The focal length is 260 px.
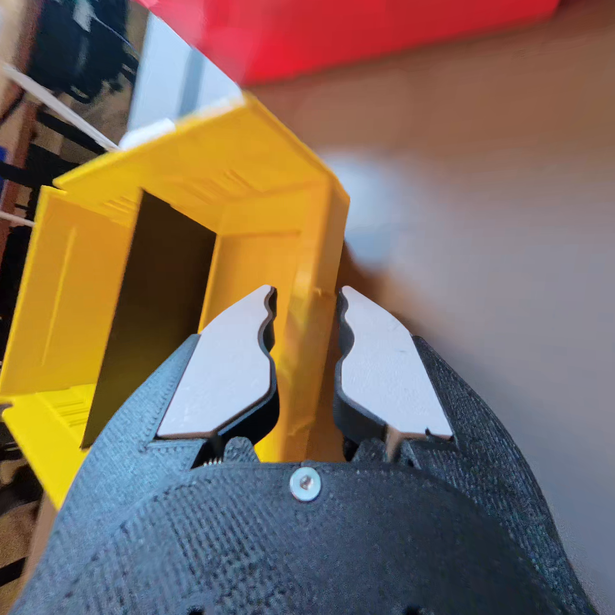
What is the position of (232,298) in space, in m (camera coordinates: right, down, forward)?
(-0.066, -0.008, 0.226)

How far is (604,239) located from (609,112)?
0.202 ft

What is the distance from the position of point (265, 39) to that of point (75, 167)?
1.974m

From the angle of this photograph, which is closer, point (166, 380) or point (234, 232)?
point (166, 380)

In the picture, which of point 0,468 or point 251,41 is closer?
point 251,41

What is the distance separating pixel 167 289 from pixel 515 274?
24.3 centimetres

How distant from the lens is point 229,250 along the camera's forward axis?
0.237 meters

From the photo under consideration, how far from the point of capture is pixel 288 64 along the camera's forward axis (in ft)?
0.749

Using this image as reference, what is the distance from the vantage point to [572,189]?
0.126 meters

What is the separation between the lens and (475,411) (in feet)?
0.223

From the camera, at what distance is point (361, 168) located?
189mm

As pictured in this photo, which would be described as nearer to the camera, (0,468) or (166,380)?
(166,380)

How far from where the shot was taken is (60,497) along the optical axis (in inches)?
5.78

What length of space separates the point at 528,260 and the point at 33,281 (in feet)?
1.298

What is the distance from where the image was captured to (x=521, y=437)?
0.124 m

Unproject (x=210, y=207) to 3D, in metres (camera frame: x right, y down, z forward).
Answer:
(-0.075, -0.078, 0.200)

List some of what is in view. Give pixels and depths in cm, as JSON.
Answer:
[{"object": "red bin", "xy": [332, 33], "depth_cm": 18.4}, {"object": "black divider", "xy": [159, 299], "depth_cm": 21.6}, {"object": "yellow bin", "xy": [186, 186], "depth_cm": 17.8}]

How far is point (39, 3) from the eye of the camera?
112.3 centimetres
